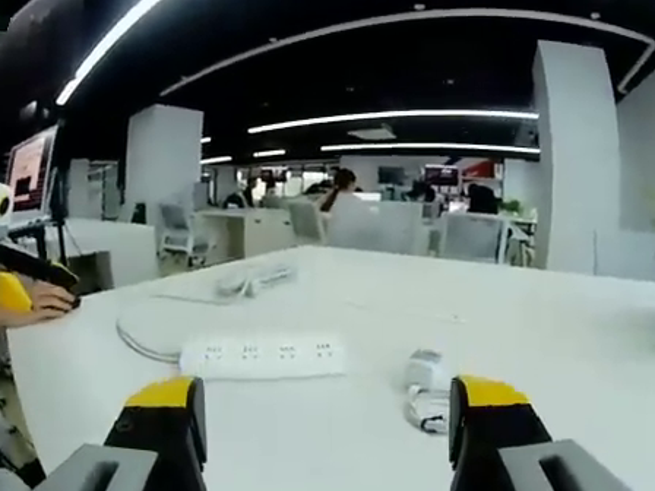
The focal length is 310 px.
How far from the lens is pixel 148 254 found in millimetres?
2067

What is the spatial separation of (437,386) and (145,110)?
5.444 metres

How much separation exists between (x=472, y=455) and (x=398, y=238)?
51.61 inches

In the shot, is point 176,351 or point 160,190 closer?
point 176,351

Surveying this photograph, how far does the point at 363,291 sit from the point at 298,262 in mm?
363

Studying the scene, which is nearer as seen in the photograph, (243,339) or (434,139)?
(243,339)

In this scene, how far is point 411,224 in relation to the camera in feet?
4.284

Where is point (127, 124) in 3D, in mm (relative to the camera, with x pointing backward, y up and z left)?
(-4294, 2124, 3482)

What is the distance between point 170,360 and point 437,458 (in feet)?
1.128

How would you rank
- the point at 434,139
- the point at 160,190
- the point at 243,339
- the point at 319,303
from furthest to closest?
the point at 434,139 > the point at 160,190 > the point at 319,303 > the point at 243,339

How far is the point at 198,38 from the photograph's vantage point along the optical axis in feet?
8.970

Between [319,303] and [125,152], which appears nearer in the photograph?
[319,303]

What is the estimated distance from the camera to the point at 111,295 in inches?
23.11

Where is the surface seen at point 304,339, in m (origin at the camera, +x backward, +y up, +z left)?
(-0.384, -0.121, 0.029)

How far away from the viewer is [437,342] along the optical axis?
43.5cm

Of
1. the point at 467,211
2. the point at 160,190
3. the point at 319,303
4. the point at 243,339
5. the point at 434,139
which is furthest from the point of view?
the point at 434,139

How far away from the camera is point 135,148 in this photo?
411.4cm

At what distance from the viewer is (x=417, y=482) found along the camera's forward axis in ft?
0.597

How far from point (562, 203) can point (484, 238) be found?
3.260 ft

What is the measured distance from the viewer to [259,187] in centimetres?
514.6

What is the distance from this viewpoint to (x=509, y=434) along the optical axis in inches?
2.58

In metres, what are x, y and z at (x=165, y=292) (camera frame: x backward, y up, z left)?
(-0.640, -0.109, 0.373)

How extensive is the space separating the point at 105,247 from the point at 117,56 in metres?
2.842
